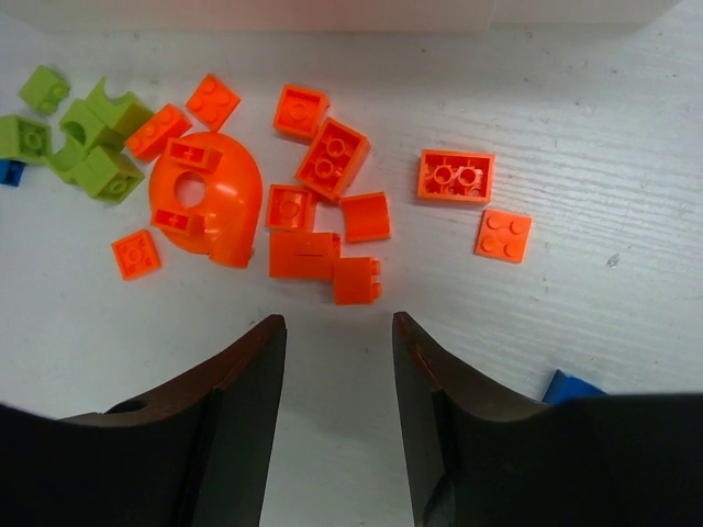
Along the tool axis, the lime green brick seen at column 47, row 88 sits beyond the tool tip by 83 mm.
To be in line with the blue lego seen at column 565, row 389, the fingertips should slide 75 mm to the right.
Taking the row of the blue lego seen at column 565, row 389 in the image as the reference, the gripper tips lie above it.
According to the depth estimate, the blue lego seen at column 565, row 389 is 143 mm from the camera.
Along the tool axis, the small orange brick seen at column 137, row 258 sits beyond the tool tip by 32 mm.
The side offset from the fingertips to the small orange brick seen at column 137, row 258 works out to 80 mm to the left.
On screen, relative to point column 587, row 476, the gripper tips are higher.
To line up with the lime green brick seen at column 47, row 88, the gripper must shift left.
